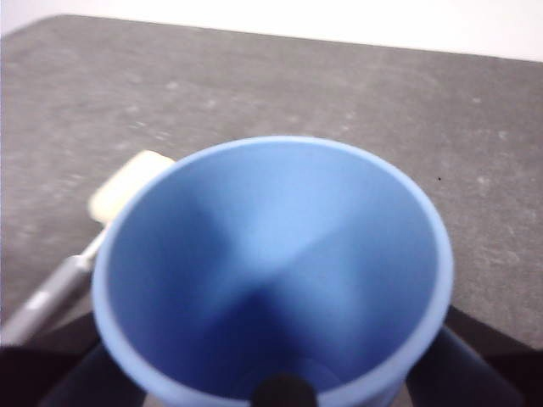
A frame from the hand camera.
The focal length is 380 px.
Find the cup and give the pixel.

(272, 255)

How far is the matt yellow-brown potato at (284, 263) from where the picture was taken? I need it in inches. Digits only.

matt yellow-brown potato not visible

